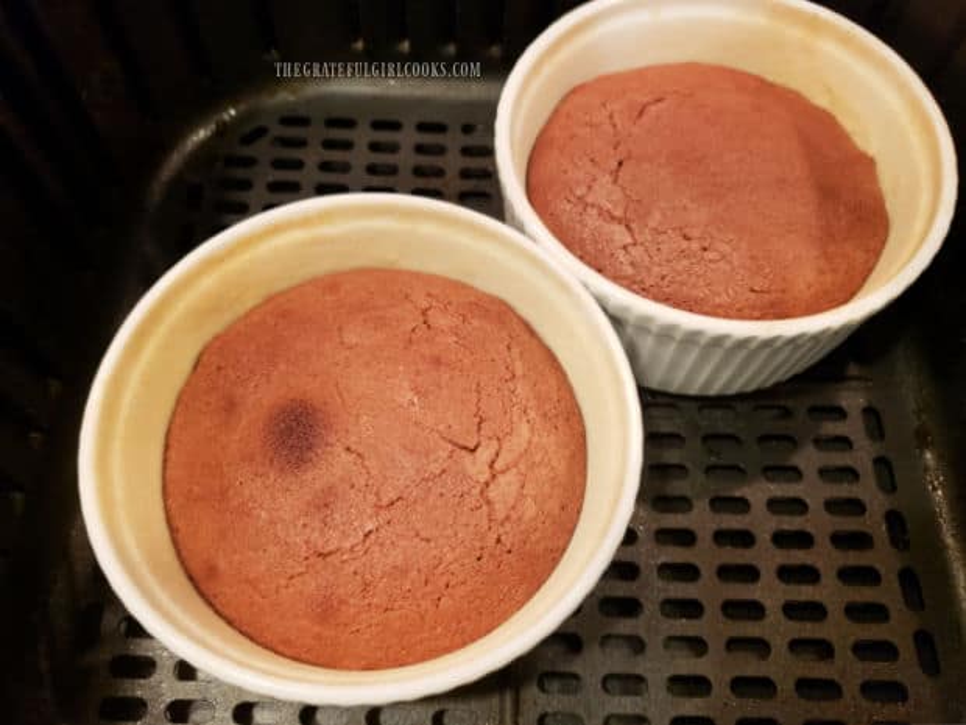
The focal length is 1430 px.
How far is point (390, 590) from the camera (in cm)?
26.2
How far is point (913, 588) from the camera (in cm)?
30.5
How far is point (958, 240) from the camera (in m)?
0.32
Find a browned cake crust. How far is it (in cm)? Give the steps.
Pixel: (373, 470)
Endpoints: (173, 535), (575, 401)
Size in the image = √((575 − 173)² + (535 − 401)²) = 424 px
Real size ≈ 8.0 cm
Distance from the camera = focal length × real size / size in the image = 1430 × 8.0 / 424 = 27.0 cm
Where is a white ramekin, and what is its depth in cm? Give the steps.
Pixel: (243, 287)
Endpoints: (84, 493), (617, 348)
Size in the image = √((617 − 84)² + (493 − 348)²) = 552 px
Real size ≈ 10.6 cm
Distance from the camera = focal length × real size / size in the image = 1430 × 10.6 / 552 = 27.5 cm
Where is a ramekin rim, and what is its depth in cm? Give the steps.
Pixel: (373, 688)
Endpoints: (88, 524), (639, 445)
Size in the image = √((639 − 88)² + (524 − 445)²) = 557 px
Real size ≈ 9.8 cm
Distance from the camera = focal length × real size / size in the image = 1430 × 9.8 / 557 = 25.2 cm
